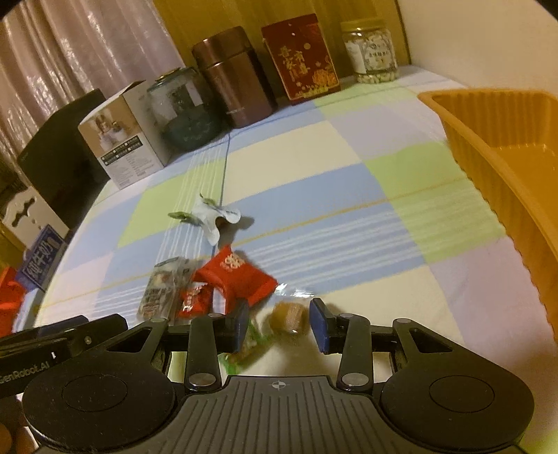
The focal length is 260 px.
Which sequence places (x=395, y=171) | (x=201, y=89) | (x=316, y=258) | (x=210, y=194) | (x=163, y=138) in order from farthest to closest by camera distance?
1. (x=163, y=138)
2. (x=201, y=89)
3. (x=210, y=194)
4. (x=395, y=171)
5. (x=316, y=258)

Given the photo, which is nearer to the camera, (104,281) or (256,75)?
(104,281)

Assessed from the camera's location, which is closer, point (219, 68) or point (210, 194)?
point (210, 194)

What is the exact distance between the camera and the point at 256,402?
1.98 inches

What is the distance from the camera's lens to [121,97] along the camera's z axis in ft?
1.177

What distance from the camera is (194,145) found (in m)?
0.469

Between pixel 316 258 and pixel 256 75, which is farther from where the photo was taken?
pixel 256 75

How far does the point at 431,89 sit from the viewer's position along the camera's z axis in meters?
0.343

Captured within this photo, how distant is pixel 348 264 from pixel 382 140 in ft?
0.598

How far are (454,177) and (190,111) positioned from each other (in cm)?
44.1

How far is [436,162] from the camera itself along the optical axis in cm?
22.2

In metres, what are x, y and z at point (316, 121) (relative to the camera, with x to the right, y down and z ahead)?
(0.062, -0.189, 0.375)

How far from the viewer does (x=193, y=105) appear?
42.6 cm

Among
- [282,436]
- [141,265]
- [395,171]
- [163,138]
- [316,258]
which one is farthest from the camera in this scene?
[163,138]

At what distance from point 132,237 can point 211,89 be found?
31.5 centimetres

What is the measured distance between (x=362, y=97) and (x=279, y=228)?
32.0cm

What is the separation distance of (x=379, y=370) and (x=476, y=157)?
0.165 m

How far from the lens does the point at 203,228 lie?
27.2 cm

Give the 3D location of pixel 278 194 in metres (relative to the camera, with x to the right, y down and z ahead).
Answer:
(0.002, -0.050, 0.274)

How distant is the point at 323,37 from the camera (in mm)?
362

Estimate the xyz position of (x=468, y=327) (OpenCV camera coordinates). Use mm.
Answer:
(115, 51, 120)

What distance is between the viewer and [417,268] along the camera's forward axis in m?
0.161

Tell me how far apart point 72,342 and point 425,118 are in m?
0.430
